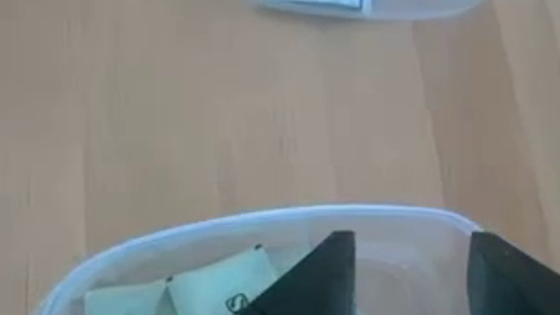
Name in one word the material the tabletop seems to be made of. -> Wood
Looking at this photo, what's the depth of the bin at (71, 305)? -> Around 20.2 cm
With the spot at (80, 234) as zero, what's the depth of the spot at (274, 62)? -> Around 3.7 cm
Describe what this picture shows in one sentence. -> Two dark gripper fingers reach over a clear plastic container holding pale green packets on a light wooden surface, with part of another container visible at the top edge.
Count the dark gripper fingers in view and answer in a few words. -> Two gripper fingers.
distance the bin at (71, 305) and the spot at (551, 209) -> Around 19.9 cm
